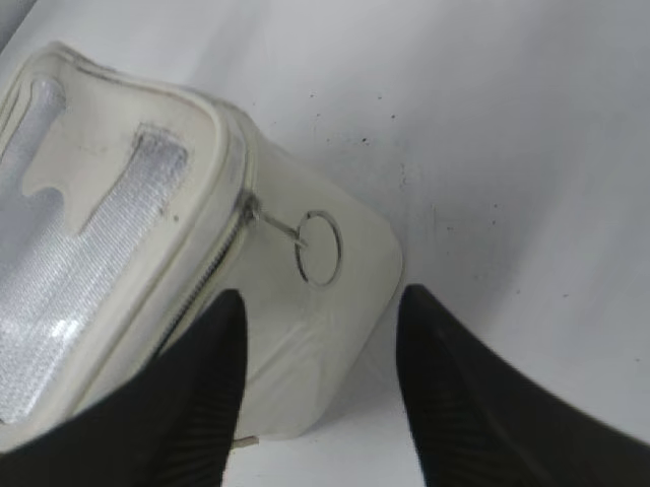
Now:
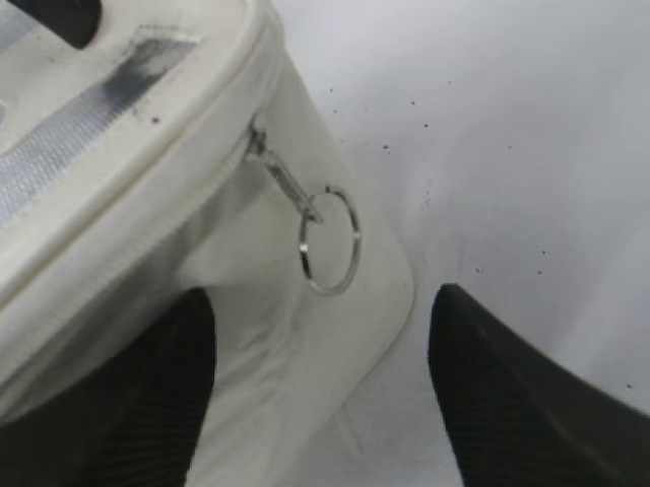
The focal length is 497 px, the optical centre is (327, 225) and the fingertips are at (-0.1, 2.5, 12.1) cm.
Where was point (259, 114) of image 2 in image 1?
[242, 194]
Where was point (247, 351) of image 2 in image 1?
[277, 344]
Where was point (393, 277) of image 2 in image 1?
[384, 251]
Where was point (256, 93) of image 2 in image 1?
[233, 187]
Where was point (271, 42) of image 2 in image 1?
[236, 150]
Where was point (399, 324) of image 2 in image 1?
[395, 282]
